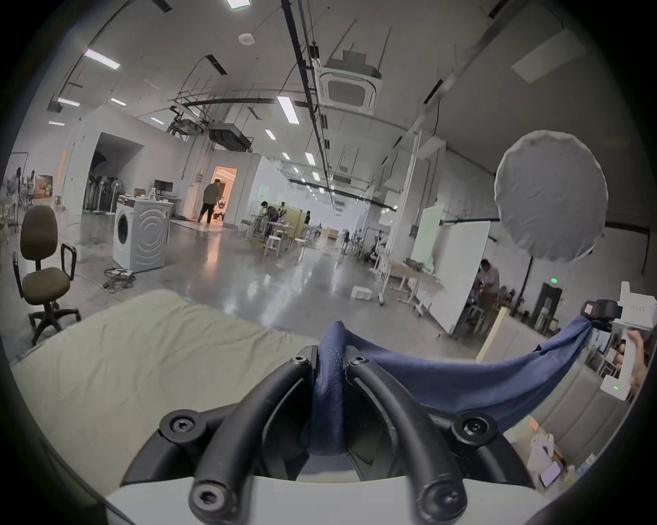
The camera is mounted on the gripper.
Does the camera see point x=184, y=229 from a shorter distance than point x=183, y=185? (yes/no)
Yes
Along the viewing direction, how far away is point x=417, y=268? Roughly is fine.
Roughly 341 centimeters
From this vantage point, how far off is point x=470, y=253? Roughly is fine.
Roughly 243 centimeters
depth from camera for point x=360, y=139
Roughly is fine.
Roughly 663 centimeters
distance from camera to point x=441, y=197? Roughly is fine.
Roughly 604 centimeters
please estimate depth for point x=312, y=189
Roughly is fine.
Roughly 732 centimeters
